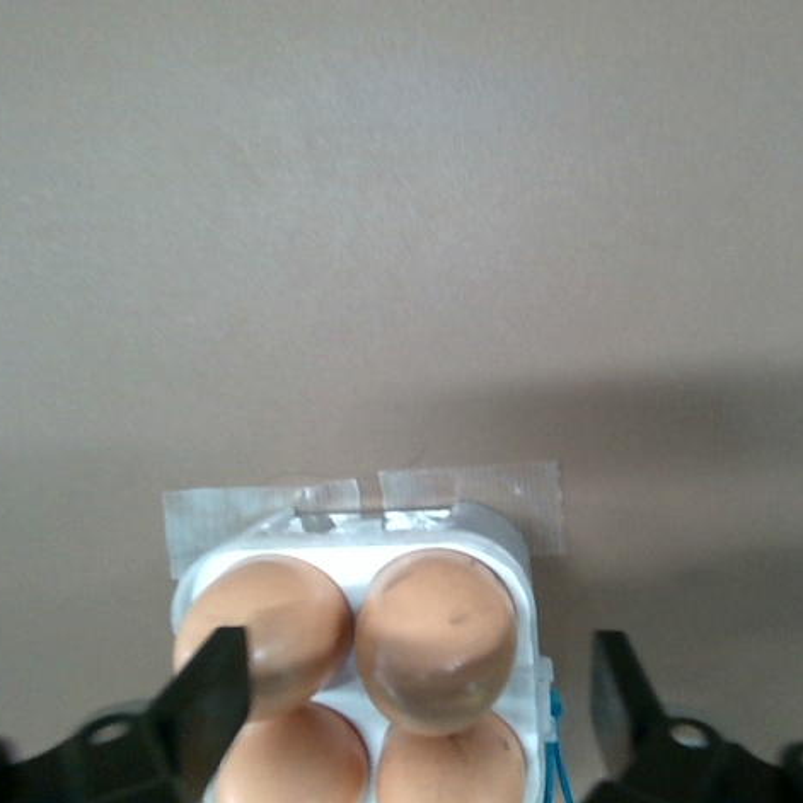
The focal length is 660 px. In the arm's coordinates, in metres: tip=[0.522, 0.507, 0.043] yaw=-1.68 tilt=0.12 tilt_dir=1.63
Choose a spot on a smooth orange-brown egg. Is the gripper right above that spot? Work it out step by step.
Smooth orange-brown egg: pixel (467, 774)
Where the gripper would land: (426, 651)
Offset right in the image ≈ 0.011 m
Offset up in the image ≈ -0.032 m
Image right, in the arm's axes = (cos(yaw), sin(yaw)) = (cos(-1.68), sin(-1.68)) = (-0.109, -0.994)
Image up, in the arm's axes = (-sin(yaw), cos(yaw)) = (0.994, -0.109)
Move = offset right × image right + offset up × image up = 0.011 × (-0.109, -0.994) + (-0.032) × (0.994, -0.109) = (-0.033, -0.007) m
Goal = tip + move = (0.522, 0.507) + (-0.033, -0.007) = (0.489, 0.500) m
Length of the move = √((-0.033)² + (-0.007)²) = 0.034 m
Lined up (within 0.02 m)? 0.034 ≥ 0.02, so no
